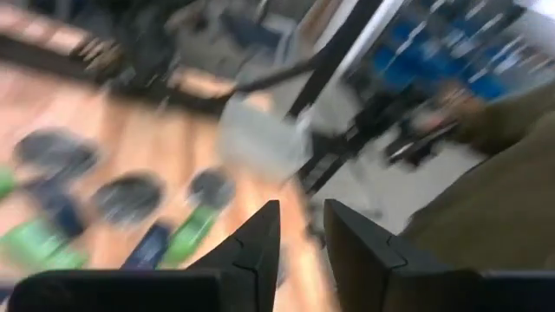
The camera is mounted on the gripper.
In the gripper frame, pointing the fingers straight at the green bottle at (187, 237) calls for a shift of 14 cm to the left and 19 cm down.
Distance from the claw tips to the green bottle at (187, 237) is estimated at 34 cm.
